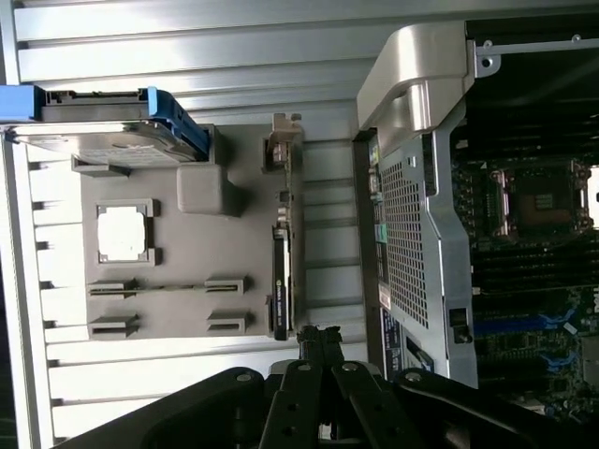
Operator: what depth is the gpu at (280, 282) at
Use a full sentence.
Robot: The gpu at (280, 282) lies at roughly 28.8cm from the camera.
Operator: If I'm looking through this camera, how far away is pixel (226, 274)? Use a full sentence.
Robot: Pixel (226, 274) lies at roughly 36.3cm from the camera.
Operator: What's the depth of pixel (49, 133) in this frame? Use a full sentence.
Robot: The estimated depth of pixel (49, 133) from the camera is 21.6cm.
